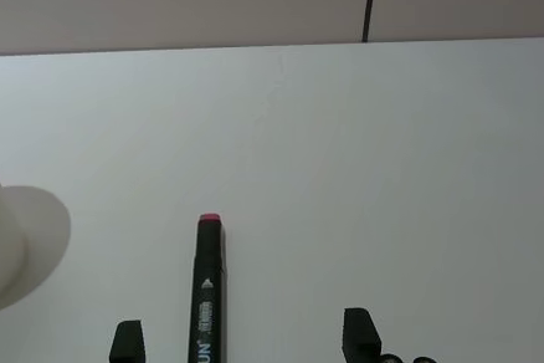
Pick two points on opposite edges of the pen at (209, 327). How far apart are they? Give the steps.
True size ≈ 1.4 cm
Edges: (190, 326), (221, 328)
Size in pixels = √((221 - 190)² + (328 - 326)²) = 31 px
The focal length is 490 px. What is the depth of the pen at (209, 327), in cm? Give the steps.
Distance from the camera = focal length · true size / size in pixels = 490 · 1.4 / 31 = 22.1 cm
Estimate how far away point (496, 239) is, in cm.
26.4
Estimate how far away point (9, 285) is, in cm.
26.8
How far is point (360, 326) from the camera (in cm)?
15.8
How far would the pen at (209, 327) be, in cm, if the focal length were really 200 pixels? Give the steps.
Distance from the camera = focal length · true size / size in pixels = 200 · 1.4 / 31 = 9.0 cm
